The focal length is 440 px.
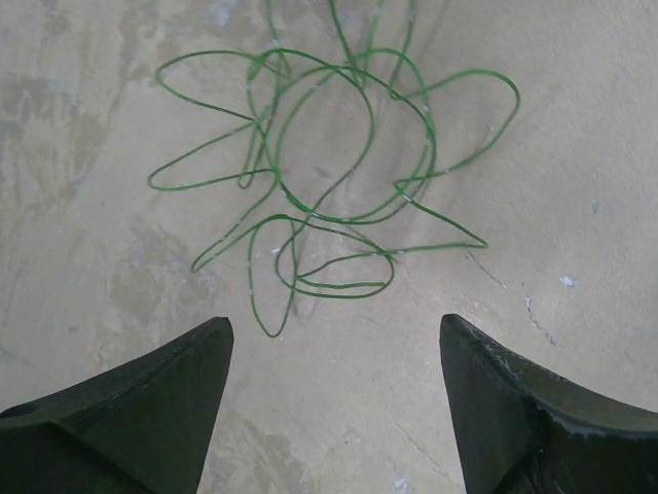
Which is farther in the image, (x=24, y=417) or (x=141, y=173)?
(x=141, y=173)

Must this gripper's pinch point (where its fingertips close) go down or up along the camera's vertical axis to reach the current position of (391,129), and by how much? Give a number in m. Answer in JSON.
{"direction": "up", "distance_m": 0.087}

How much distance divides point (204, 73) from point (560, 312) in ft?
0.775

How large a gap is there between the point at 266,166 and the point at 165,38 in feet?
0.334

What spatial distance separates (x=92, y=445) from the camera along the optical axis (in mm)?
71

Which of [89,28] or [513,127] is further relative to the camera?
[89,28]

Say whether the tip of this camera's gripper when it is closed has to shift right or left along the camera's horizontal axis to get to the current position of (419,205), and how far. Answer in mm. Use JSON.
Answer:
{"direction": "right", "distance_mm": 45}

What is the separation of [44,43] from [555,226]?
0.344m

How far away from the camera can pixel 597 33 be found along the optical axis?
7.22 inches

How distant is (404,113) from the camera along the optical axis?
222 millimetres

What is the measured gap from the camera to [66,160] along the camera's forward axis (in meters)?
0.321

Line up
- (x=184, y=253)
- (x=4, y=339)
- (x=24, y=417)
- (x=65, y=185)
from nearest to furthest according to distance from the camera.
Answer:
(x=24, y=417), (x=184, y=253), (x=65, y=185), (x=4, y=339)

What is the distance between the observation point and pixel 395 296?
240mm

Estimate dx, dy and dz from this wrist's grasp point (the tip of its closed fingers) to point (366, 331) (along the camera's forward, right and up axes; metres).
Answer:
(0.102, 0.019, -0.022)

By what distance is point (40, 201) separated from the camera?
1.110ft

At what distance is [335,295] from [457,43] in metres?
0.145

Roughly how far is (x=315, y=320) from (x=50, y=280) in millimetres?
221

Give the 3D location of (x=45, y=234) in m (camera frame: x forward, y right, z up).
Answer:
(0.342, -0.210, 0.009)

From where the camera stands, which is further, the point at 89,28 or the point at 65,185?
the point at 65,185

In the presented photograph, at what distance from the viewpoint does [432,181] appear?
0.222m

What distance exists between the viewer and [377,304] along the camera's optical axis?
0.244 m

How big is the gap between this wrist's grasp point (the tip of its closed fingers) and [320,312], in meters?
0.112

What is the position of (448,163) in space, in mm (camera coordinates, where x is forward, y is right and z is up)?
(217, 60, 42)

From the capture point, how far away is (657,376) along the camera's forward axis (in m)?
0.194

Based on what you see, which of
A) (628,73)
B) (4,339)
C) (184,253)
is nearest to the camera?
(628,73)

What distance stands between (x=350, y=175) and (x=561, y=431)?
0.191 metres

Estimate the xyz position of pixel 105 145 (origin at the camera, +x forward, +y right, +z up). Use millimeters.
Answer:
(305, -149, 68)
